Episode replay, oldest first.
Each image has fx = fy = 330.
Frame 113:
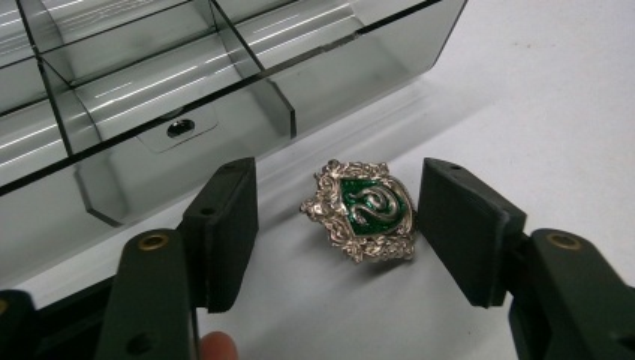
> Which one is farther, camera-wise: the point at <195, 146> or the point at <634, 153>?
The point at <634, 153>.
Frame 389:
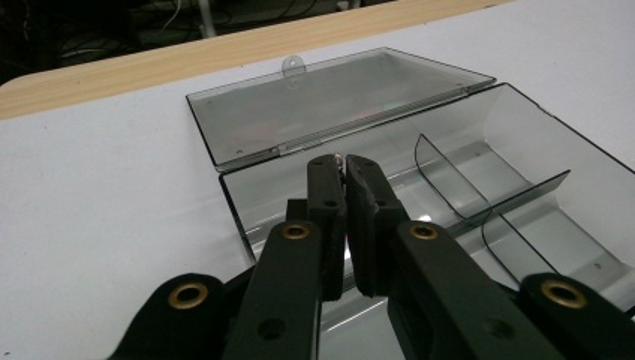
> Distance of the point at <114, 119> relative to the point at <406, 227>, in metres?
0.24 m.
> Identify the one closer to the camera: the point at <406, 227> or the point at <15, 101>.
The point at <406, 227>.
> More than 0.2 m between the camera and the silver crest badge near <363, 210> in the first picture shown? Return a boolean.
False
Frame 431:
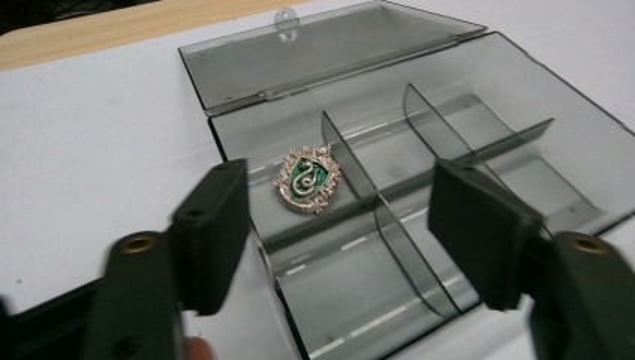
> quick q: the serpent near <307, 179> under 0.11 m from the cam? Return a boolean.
False
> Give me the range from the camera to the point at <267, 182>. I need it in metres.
0.18 m.
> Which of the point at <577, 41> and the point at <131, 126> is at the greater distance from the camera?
The point at <577, 41>.
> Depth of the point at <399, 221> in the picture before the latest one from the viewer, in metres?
0.08 m.
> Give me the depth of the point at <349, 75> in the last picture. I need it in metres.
0.18 m.
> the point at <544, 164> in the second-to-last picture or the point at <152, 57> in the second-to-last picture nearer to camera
The point at <544, 164> in the second-to-last picture.
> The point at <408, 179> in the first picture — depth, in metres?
0.11 m.
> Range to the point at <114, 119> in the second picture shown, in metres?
0.24 m.
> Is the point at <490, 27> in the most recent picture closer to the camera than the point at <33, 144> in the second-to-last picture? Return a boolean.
False
